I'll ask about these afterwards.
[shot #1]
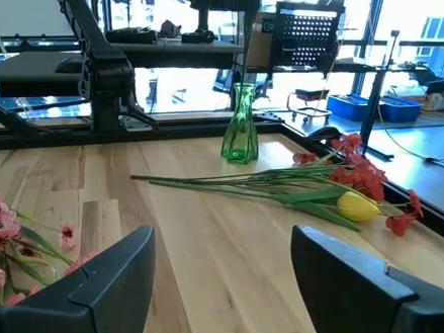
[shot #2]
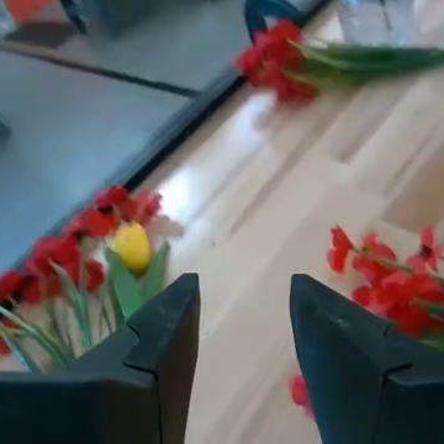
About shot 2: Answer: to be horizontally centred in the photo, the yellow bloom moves right.
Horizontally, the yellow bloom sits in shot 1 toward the right.
